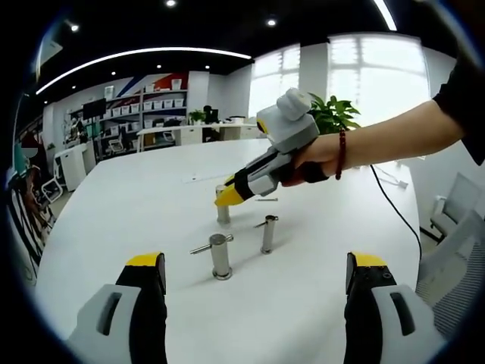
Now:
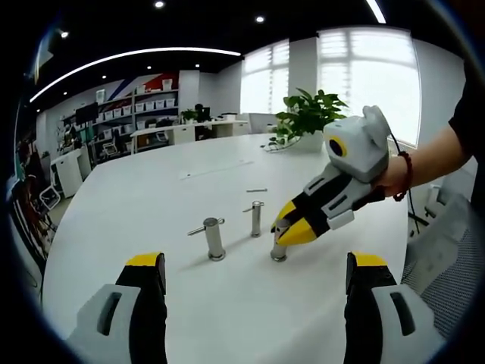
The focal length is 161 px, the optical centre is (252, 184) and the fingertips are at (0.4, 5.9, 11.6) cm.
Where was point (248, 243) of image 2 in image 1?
[258, 260]
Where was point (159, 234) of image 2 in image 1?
[161, 238]
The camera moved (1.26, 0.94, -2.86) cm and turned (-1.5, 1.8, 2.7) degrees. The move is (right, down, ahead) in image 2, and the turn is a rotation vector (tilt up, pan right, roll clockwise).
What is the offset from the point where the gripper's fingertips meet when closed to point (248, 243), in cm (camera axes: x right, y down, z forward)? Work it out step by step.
In image 1: (258, 260)
Lens distortion: too large to triangulate
Estimated depth ~ 24.4 cm
Right of the camera ~ -0.6 cm
Down from the camera ~ 9.4 cm
From the fingertips = (right, down, depth) - fingertips = (-0.6, 9.4, 24.4) - (0.4, 5.9, 11.6) = (-1.0, 3.5, 12.8) cm
Between the fingers? no
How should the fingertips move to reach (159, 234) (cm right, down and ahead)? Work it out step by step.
In image 1: (161, 238)
Lens distortion: too large to triangulate
Estimated depth ~ 24.3 cm
Right of the camera ~ -16.6 cm
Down from the camera ~ 9.0 cm
From the fingertips = (right, down, depth) - fingertips = (-16.6, 9.0, 24.3) - (0.4, 5.9, 11.6) = (-17.0, 3.1, 12.7) cm
Between the fingers? no
